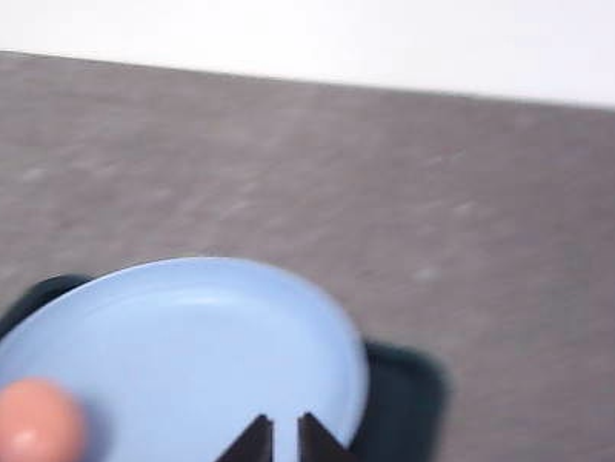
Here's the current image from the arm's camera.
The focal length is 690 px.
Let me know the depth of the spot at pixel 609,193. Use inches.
It's 21.6 in away.
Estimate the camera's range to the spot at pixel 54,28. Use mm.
Roughly 761 mm.
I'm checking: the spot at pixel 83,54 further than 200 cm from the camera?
no
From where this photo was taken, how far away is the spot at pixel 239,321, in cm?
About 41.1 cm from the camera.
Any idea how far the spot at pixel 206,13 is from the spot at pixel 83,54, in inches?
Somewhere around 6.3 in.
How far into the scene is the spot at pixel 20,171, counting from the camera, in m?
Somewhere near 0.579 m.
